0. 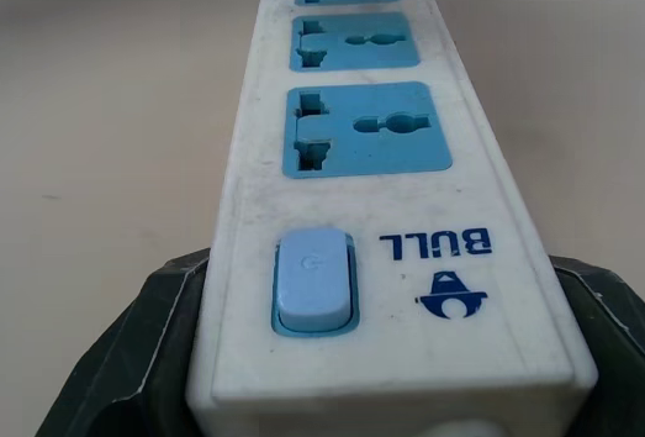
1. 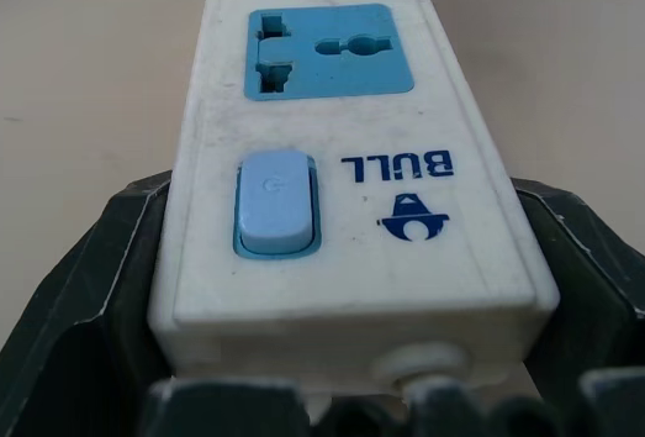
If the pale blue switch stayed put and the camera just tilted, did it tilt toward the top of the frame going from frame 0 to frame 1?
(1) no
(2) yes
(1) no
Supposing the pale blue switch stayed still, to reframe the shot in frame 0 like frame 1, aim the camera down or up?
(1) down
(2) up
(1) down
